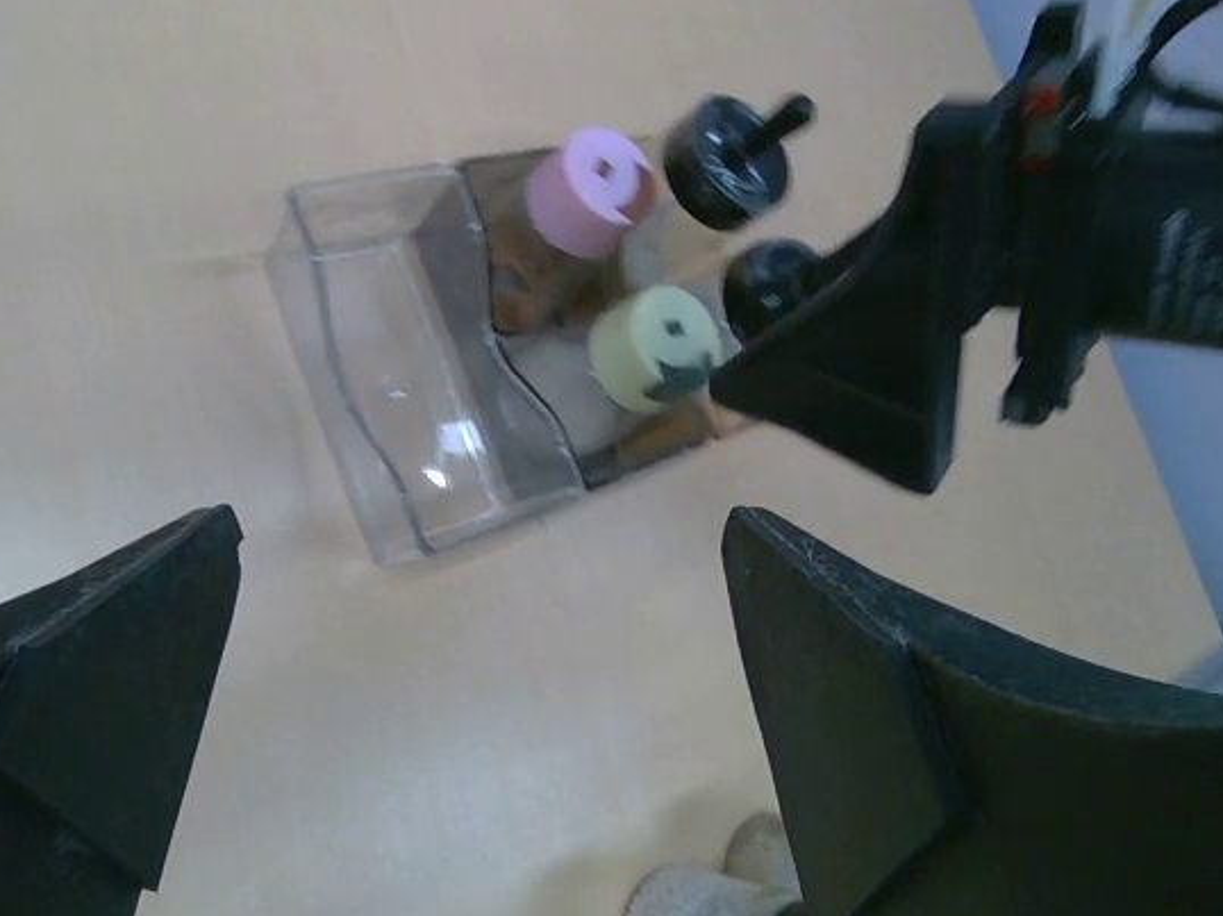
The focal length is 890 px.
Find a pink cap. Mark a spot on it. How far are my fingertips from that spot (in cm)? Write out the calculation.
Where the fingertips would meet: pixel (480, 521), depth ≈ 14.9 cm
Pink cap: pixel (592, 189), depth ≈ 37.2 cm
Forward = object depth - fingertip depth = 37.2 - 14.9 = 22.3 cm
Right of the fingertips ≈ 3.8 cm
Down from the fingertips ≈ -11.4 cm
Distance = √(forward² + right² + down²) = √(22.3² + 3.8² + (-11.4)²) = 25.3 cm
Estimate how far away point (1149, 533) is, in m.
0.710
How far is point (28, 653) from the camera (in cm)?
8.7
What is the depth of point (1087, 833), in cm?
5.7
